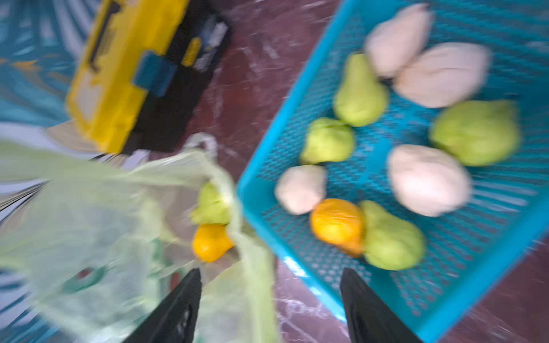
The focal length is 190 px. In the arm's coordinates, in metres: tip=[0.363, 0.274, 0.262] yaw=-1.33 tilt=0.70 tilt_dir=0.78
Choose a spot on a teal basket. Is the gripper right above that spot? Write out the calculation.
Teal basket: at (481, 237)
Where the gripper would land: (324, 225)
Error right in the image ≈ 0.158 m
Error up in the image ≈ -0.001 m
Image right, in the arm's axes = (cos(yaw), sin(yaw)) = (cos(-1.33), sin(-1.33)) = (0.238, -0.971)
Image up, in the arm's axes = (-sin(yaw), cos(yaw)) = (0.971, 0.238)
Move = error right · image right + error up · image up = 0.158 · (0.238, -0.971) + (-0.001) · (0.971, 0.238) = (0.037, -0.154) m
New position = tip + move = (0.363, 0.274) + (0.037, -0.154) = (0.400, 0.120) m
Distance to move = √(0.037² + (-0.154)²) = 0.158 m
Lined up (within 0.02 m)? 0.158 ≥ 0.02, so no
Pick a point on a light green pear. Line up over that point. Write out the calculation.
Light green pear: at (361, 100)
Where the gripper would land: (324, 225)
Error right in the image ≈ 0.052 m
Error up in the image ≈ 0.156 m
Image right, in the arm's axes = (cos(yaw), sin(yaw)) = (cos(-1.33), sin(-1.33)) = (0.238, -0.971)
Image up, in the arm's axes = (-sin(yaw), cos(yaw)) = (0.971, 0.238)
Move = error right · image right + error up · image up = 0.052 · (0.238, -0.971) + 0.156 · (0.971, 0.238) = (0.164, -0.013) m
New position = tip + move = (0.363, 0.274) + (0.164, -0.013) = (0.527, 0.261) m
Distance to move = √(0.164² + (-0.013)²) = 0.165 m
Lined up before moving (within 0.02 m)? 0.165 ≥ 0.02, so no
